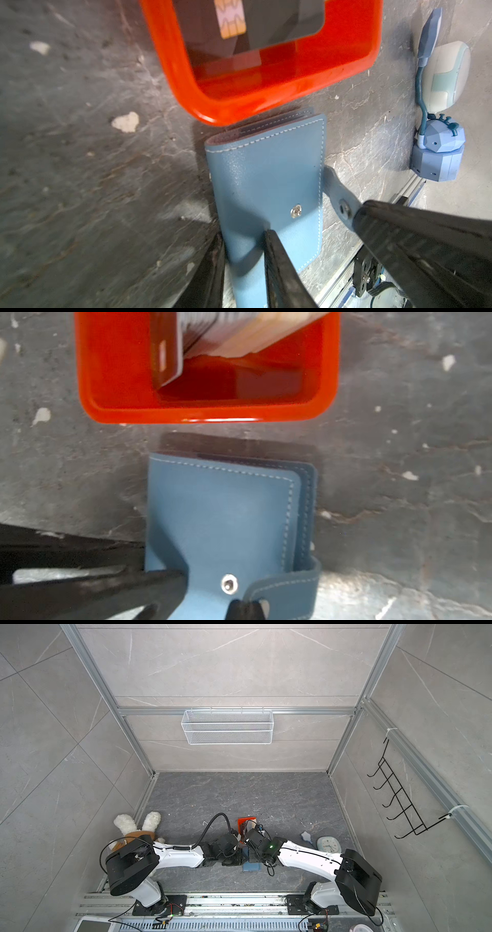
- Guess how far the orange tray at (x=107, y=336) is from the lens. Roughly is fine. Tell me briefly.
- Approximately 0.11 meters.
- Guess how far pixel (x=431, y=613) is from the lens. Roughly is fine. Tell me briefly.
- Approximately 0.13 meters.
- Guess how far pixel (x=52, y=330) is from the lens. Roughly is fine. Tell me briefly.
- Approximately 0.15 meters.
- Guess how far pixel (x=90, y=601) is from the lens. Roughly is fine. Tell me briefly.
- Approximately 0.10 meters.
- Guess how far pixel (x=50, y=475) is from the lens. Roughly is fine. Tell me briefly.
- Approximately 0.16 meters.
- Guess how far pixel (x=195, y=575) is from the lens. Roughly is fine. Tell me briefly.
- Approximately 0.13 meters.
